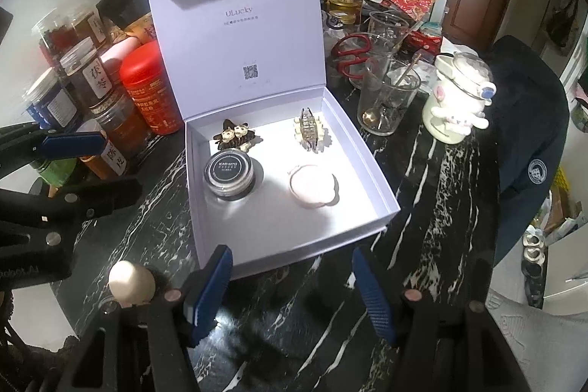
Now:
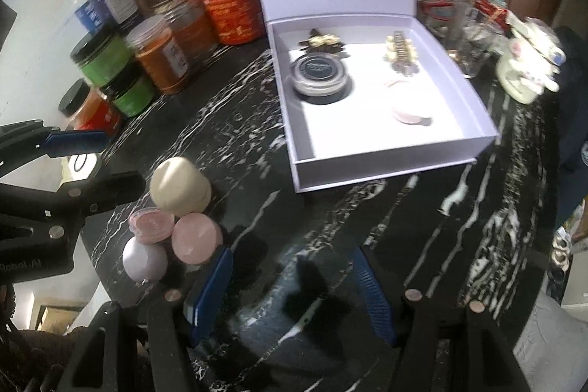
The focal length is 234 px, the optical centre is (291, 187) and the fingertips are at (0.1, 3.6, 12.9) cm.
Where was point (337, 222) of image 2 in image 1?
[252, 305]
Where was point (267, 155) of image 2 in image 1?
[192, 252]
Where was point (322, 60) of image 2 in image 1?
[231, 157]
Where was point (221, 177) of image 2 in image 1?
[161, 270]
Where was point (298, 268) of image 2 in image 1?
[227, 341]
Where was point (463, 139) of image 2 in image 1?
[365, 223]
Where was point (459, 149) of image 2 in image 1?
[363, 229]
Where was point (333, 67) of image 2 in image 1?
[240, 164]
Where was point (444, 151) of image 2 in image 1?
[346, 235]
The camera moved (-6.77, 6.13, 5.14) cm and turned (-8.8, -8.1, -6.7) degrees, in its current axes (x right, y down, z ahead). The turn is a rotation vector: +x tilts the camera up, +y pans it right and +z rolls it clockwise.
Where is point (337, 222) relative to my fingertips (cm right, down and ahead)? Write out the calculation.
Same point in image 1: (252, 305)
Lens distortion: too large to triangulate
Estimated depth ≈ 21.9 cm
Right of the camera ≈ 4.4 cm
Down from the camera ≈ 3.4 cm
From the fingertips = (right, down, depth) - fingertips = (4.4, 3.4, 21.9) - (0.1, 3.6, 12.9) = (4.3, -0.2, 9.0) cm
Between the fingers? no
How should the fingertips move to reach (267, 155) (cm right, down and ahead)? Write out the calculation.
Same point in image 1: (192, 252)
Lens distortion: too large to triangulate
Estimated depth ≈ 25.2 cm
Right of the camera = (x - centre x) × depth / focal length = (267 - 291) × 25.2 / 234 = -2.6 cm
Down from the camera = (y - centre y) × depth / focal length = (155 - 187) × 25.2 / 234 = -3.4 cm
From the fingertips = (right, down, depth) - fingertips = (-2.6, -3.4, 25.2) - (0.1, 3.6, 12.9) = (-2.7, -7.0, 12.3) cm
Between the fingers? no
